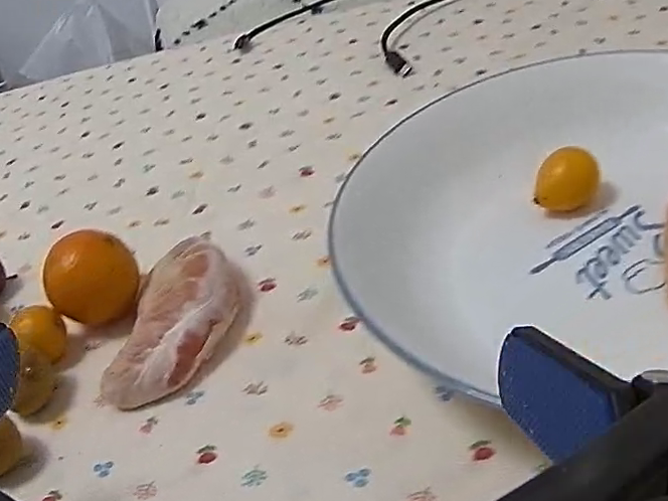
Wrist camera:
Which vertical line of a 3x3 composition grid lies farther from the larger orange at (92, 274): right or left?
Right.
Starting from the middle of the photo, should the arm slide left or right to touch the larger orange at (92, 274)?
Left.
